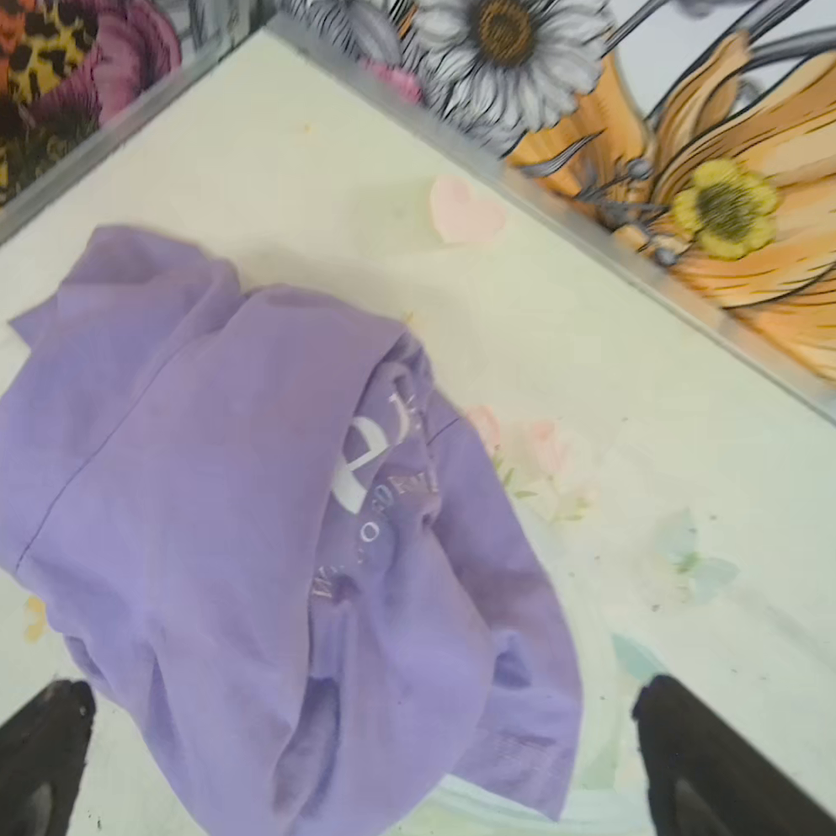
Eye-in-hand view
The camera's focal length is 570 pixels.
With 17 cm more along my pointing direction, would I still be short of the lavender cloth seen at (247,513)?
(a) No
(b) Yes
a

Give the horizontal offset in the image from the fingertips to the lavender cloth.
(a) 3.5 cm right
(b) 3.5 cm left
b

